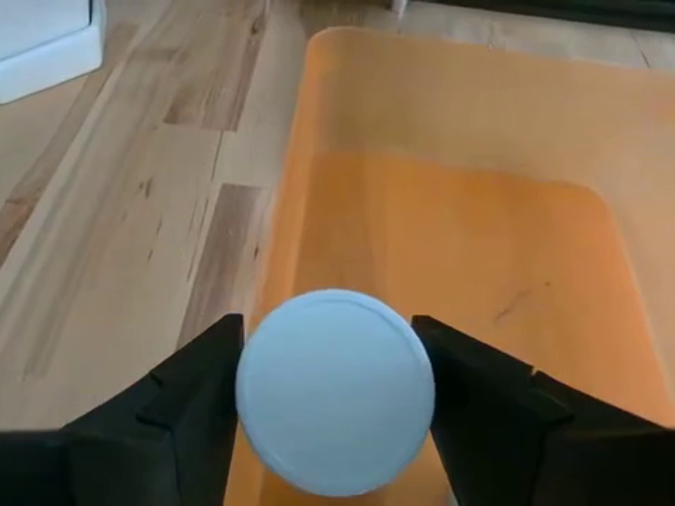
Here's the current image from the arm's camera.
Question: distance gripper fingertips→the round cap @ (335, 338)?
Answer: approx. 2.6cm

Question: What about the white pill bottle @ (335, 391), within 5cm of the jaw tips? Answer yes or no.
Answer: yes

